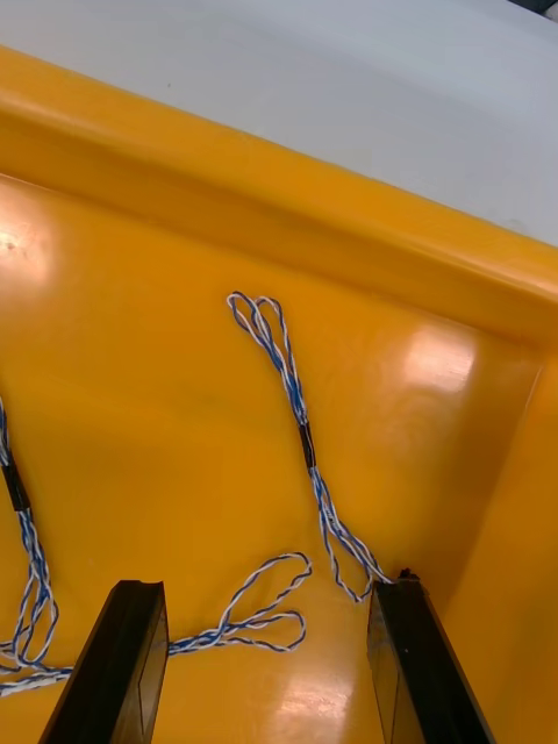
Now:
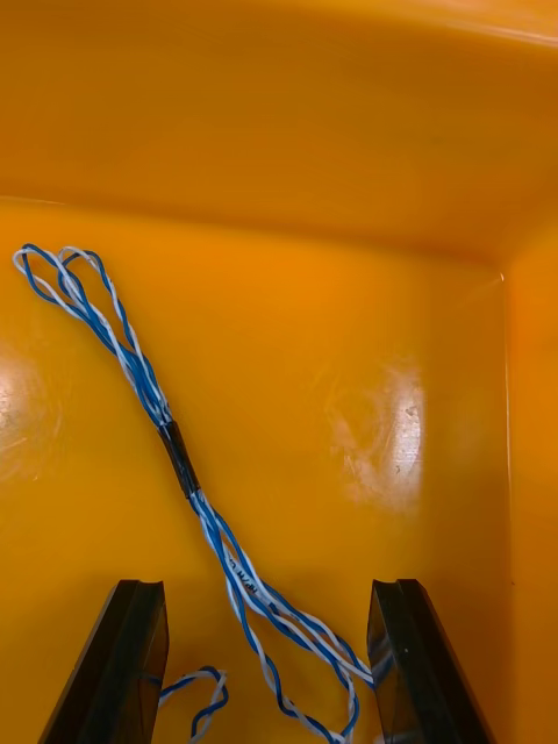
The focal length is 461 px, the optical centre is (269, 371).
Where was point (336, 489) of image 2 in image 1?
[391, 476]
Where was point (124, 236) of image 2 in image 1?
[297, 291]
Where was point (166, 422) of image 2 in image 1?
[304, 423]
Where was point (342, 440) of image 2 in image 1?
[402, 448]
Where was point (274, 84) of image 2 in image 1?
[436, 278]
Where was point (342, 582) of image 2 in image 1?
[380, 526]
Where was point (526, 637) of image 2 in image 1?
[472, 575]
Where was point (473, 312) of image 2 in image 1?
[510, 383]
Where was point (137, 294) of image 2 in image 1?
[299, 334]
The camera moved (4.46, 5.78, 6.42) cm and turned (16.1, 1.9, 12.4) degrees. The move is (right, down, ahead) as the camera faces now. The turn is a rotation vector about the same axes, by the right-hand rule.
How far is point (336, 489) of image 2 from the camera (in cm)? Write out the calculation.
In image 1: (391, 476)
Lens distortion: small
Without the rotation = (391, 476) rotated by (-16.1, -1.9, -12.4) degrees = (423, 591)
Shift in y = 591 - 489 = 102 px
Pixels from centre = 591 - 371 = 220 px
Depth = (focal length * move down - pixels from centre * move ahead) / shift = (461 * 5.78 - 220 * 6.42) / 102 = (2664.58 - 1412.4) / 102 = 1252.18 / 102 = 12.3 cm
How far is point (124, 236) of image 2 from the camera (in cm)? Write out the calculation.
In image 1: (297, 291)
Lens distortion: small
Without the rotation = (297, 291) rotated by (-16.1, -1.9, -12.4) degrees = (278, 418)
Shift in y = 418 - 236 = 182 px
Pixels from centre = 418 - 371 = 47 px
Depth = (focal length * move down - pixels from centre * move ahead) / shift = (461 * 5.78 - 47 * 6.42) / 182 = (2664.58 - 301.74) / 182 = 2362.84 / 182 = 13.0 cm
